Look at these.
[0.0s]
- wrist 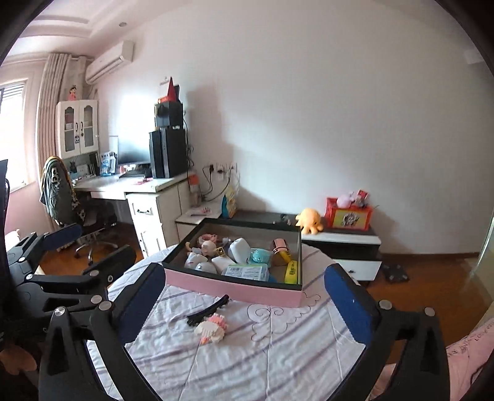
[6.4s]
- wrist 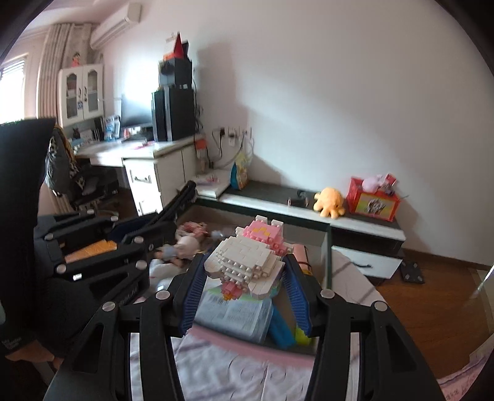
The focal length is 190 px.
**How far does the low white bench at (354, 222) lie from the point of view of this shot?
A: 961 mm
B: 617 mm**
A

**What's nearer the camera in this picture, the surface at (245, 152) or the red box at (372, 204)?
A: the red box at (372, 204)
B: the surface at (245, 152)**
A

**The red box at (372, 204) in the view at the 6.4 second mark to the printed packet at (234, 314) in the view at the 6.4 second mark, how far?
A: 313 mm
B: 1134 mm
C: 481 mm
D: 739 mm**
B

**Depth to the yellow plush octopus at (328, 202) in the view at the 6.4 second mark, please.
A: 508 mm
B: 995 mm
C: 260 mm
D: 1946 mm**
B

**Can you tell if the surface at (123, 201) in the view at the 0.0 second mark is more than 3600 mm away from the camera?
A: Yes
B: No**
B

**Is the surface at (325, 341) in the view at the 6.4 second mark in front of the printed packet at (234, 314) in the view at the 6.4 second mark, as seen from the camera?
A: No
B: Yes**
B

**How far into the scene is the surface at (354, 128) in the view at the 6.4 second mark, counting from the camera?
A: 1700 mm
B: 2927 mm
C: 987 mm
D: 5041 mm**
C

